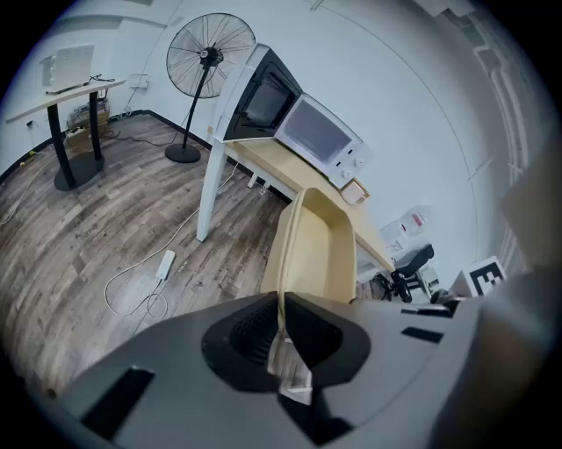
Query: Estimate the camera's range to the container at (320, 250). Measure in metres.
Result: 0.188 m
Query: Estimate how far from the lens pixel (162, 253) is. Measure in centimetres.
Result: 69.8 cm
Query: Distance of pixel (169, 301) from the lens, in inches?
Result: 22.5 in
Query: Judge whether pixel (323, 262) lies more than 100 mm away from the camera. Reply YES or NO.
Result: YES
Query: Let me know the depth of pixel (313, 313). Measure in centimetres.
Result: 7.1 cm
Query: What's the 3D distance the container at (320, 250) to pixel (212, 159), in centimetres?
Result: 53.5 cm
